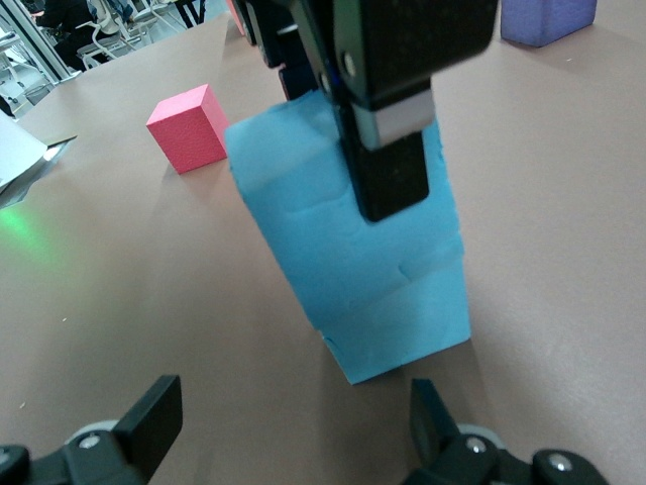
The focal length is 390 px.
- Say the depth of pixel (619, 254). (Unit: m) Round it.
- roughly 0.20m
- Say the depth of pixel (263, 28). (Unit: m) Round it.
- roughly 0.15m
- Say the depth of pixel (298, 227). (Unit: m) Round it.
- roughly 0.12m
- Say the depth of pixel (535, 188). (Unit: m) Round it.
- roughly 0.24m
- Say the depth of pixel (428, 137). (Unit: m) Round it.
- roughly 0.11m
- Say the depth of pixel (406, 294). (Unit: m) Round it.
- roughly 0.16m
